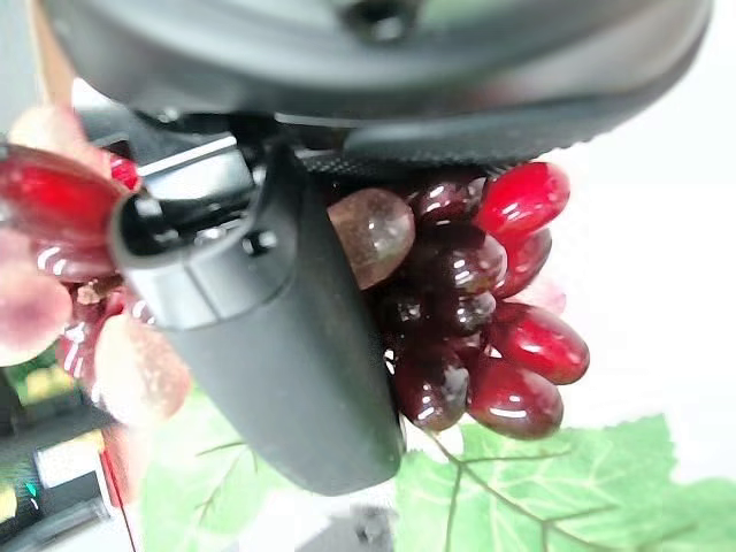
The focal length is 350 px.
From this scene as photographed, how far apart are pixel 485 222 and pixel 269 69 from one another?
0.243ft

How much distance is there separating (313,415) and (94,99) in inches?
2.56

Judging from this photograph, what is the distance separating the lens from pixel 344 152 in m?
0.064

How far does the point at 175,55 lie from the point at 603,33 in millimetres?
53

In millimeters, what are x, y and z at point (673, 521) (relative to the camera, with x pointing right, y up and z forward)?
(142, -109, 155)

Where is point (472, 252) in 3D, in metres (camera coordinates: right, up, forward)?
(0.029, 0.009, 0.092)

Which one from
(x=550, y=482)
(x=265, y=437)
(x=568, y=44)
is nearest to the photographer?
(x=568, y=44)

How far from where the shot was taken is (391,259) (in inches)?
3.49

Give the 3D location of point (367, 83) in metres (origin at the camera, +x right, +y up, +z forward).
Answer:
(0.000, 0.026, 0.045)

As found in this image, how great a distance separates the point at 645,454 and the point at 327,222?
0.201 m

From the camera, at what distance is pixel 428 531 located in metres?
0.127

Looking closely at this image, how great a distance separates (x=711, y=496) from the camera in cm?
15.6

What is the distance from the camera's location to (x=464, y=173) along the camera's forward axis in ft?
0.299

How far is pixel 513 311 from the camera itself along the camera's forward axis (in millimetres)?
109

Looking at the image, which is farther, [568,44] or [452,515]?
[452,515]

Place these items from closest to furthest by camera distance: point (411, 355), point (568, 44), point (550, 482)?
point (568, 44)
point (411, 355)
point (550, 482)

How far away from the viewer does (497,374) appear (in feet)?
0.332

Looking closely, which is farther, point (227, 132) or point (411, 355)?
point (411, 355)

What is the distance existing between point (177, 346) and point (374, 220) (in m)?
0.052

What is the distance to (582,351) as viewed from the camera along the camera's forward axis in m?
0.103

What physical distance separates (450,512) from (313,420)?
3.64 inches

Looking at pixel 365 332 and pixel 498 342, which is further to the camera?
pixel 498 342

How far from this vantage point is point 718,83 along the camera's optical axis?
5.94 inches
